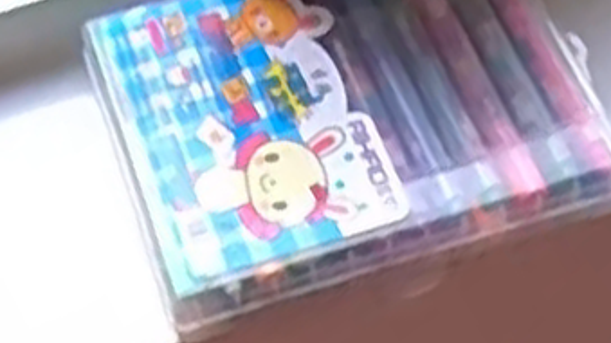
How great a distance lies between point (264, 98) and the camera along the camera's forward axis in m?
0.449

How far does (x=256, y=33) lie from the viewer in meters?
0.464

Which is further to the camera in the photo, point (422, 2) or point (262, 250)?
point (422, 2)

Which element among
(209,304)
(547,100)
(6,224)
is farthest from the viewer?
(6,224)

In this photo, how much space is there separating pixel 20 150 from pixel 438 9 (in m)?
0.175

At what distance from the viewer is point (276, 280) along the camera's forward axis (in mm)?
416

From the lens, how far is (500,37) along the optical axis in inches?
18.40

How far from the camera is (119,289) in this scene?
1.894ft

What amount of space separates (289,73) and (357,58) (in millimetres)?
26

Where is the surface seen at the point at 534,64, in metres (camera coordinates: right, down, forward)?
(0.082, -0.038, 0.463)

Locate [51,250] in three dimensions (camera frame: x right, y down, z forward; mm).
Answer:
(-112, 34, 553)

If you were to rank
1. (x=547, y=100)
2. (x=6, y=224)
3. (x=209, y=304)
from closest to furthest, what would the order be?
(x=209, y=304) < (x=547, y=100) < (x=6, y=224)

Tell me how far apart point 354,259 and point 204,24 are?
10.8 centimetres

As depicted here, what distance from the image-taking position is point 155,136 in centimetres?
44.1

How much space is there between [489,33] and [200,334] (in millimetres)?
153

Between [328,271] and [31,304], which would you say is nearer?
[328,271]

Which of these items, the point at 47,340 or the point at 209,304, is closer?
the point at 209,304

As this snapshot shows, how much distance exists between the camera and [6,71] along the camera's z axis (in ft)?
1.572

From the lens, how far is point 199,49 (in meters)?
0.460

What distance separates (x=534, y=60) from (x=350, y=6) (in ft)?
0.230

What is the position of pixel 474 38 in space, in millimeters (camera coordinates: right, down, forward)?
(61, -48, 466)

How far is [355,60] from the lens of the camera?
0.461 meters
